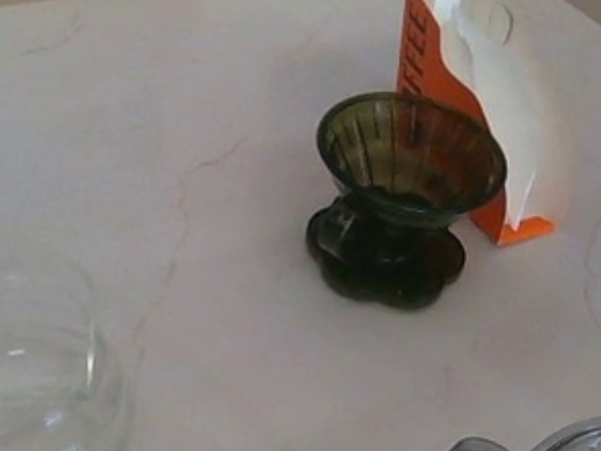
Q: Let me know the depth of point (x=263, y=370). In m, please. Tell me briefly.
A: Approximately 0.418 meters.
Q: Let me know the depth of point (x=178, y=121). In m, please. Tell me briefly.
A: Approximately 0.565 meters.
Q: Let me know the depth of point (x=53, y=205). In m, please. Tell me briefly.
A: Approximately 0.489 meters.
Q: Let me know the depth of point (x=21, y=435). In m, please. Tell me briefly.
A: Approximately 0.370 meters.
